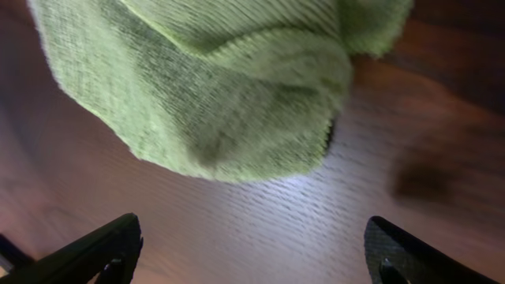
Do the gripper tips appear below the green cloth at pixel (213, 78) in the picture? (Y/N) Y.
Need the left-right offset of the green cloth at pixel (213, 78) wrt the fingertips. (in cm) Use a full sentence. Lining my fingers up with the green cloth takes a sideways move of 1.5 centimeters to the left.
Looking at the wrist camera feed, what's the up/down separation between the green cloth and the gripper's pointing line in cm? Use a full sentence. To line the gripper up with the green cloth in its own frame, it must move 5.1 centimeters up.
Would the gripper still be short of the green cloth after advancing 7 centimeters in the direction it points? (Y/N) N
